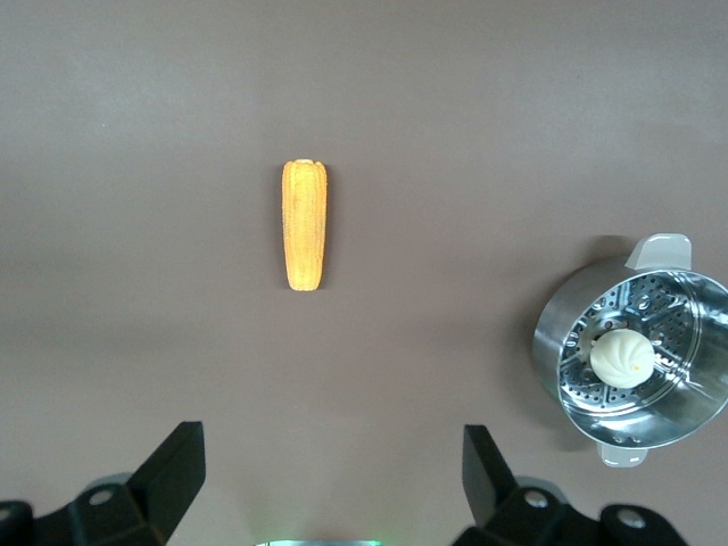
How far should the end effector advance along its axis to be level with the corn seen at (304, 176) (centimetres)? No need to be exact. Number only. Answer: 35
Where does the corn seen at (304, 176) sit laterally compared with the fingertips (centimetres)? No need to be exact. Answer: 6 to the left
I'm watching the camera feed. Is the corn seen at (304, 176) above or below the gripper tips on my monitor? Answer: above
